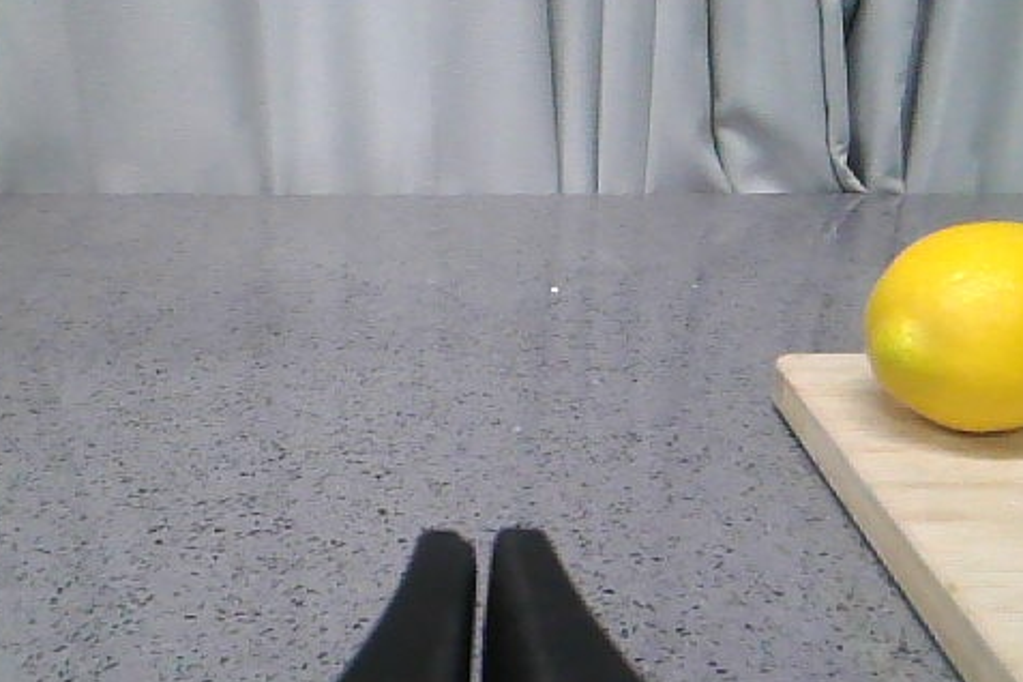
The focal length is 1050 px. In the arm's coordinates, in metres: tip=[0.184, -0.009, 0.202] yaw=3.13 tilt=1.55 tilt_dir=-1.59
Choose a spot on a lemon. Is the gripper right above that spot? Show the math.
Lemon: at (996, 324)
Where the gripper would land: below the picture
Gap right in the picture ≈ 0.149 m
Gap up in the picture ≈ 0.180 m
Picture right, in the arm's axes = (cos(yaw), sin(yaw)) = (cos(3.13), sin(3.13)) = (-1.000, 0.012)
Picture up, in the arm's axes = (-sin(yaw), cos(yaw)) = (-0.012, -1.000)
Move = gap right × picture right + gap up × picture up = 0.149 × (-1.000, 0.012) + 0.180 × (-0.012, -1.000) = (-0.151, -0.178) m
New position = tip + move = (0.184, -0.009) + (-0.151, -0.178) = (0.033, -0.187) m
Distance to move = √((-0.151)² + (-0.178)²) = 0.233 m
Lined up (within 0.02 m)? 0.233 ≥ 0.02, so no
